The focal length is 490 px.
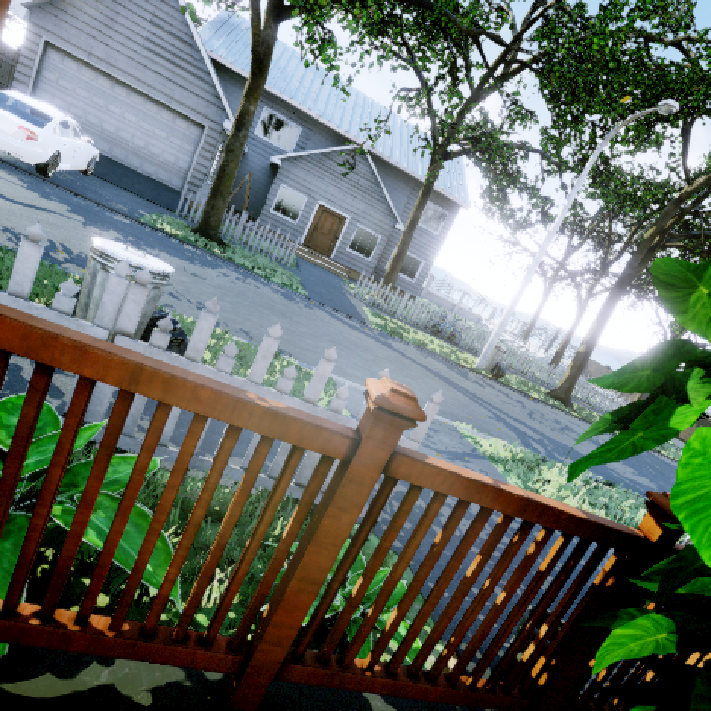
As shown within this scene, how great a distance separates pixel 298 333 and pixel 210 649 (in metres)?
8.14

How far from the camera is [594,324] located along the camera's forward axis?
17.6m

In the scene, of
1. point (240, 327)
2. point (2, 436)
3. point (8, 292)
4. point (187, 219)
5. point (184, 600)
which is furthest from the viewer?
point (187, 219)

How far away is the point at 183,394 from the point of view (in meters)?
1.13

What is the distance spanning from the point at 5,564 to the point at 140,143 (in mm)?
19485

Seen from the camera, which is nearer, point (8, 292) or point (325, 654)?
point (325, 654)

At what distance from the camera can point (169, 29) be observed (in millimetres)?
17217

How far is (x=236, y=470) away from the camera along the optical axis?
3.15 meters

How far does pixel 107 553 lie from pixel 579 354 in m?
18.9

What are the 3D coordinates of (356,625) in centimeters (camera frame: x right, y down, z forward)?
(0, 114, 198)

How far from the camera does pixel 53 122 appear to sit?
12.7 metres

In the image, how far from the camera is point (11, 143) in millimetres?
11818

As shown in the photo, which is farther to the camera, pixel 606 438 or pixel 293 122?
pixel 293 122

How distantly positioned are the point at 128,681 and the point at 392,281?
1988 cm

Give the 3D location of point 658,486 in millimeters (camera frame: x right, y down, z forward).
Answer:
(7646, 3314, 11463)

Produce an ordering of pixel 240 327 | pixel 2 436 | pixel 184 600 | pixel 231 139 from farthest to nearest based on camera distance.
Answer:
pixel 231 139 → pixel 240 327 → pixel 184 600 → pixel 2 436

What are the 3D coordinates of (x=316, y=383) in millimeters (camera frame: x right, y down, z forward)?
(-235, 184, 3078)

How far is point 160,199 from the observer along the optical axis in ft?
57.1

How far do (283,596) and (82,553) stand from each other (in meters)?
1.32

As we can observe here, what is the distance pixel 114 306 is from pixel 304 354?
542 cm

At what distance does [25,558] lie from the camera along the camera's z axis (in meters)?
1.21

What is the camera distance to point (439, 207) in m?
28.1

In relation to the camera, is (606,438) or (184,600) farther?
(606,438)
